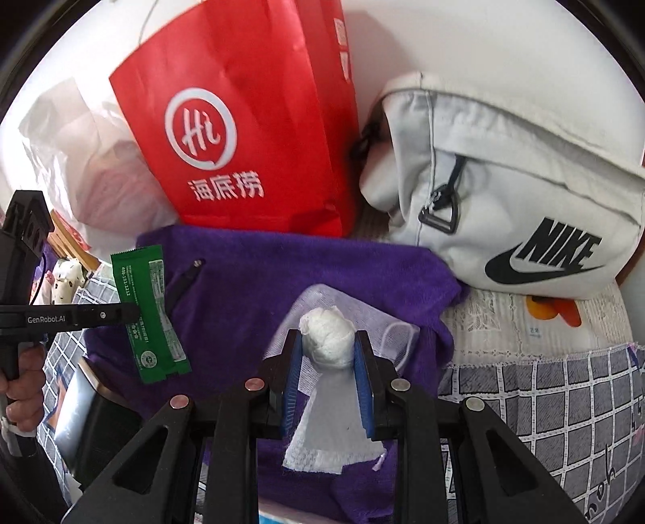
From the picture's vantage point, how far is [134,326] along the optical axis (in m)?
0.17

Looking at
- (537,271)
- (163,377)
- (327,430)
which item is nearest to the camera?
(327,430)

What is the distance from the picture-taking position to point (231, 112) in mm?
155

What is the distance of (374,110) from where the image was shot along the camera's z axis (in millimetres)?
187

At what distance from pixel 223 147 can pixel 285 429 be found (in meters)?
0.21

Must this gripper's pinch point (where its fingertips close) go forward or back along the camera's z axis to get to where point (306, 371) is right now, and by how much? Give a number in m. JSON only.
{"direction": "forward", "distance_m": 0.023}

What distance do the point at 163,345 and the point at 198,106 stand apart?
213 mm

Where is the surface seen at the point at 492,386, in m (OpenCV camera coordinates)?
(0.130, 0.088, 0.150)

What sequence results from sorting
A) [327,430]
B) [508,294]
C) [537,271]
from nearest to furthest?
[327,430], [537,271], [508,294]

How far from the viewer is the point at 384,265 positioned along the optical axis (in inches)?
8.22

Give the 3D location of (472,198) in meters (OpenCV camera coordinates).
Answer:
(0.109, -0.058, 0.158)

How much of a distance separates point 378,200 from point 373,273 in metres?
0.07

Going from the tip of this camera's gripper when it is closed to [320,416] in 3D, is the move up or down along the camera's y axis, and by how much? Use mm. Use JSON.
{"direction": "down", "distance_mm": 41}

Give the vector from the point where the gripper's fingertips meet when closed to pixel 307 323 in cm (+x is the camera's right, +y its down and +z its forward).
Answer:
(-1.2, -1.0, 0.3)

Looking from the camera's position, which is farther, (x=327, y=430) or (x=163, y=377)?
(x=163, y=377)

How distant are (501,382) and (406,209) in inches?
6.65

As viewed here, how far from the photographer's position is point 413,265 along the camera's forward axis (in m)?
0.20

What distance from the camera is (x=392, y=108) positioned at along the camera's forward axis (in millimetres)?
153

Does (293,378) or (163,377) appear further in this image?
(163,377)

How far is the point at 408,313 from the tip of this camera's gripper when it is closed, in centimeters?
7.7

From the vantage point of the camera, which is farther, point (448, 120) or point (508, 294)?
point (508, 294)

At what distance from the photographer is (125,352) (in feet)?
0.67

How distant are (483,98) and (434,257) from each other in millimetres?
135

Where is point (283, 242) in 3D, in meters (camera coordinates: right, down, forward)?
(-0.044, -0.031, 0.241)

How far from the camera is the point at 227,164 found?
0.648 feet

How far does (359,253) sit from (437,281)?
73 mm

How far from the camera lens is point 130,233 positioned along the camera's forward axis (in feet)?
0.85
